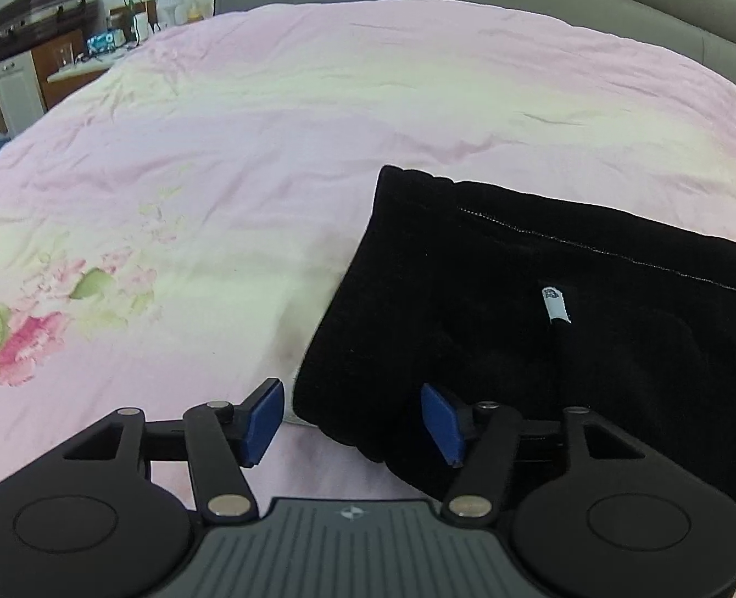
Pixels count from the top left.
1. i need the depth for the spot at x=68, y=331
approx. 9.2 in
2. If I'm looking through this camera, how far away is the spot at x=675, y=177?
approx. 16.2 in
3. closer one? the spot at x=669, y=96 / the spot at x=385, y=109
the spot at x=385, y=109
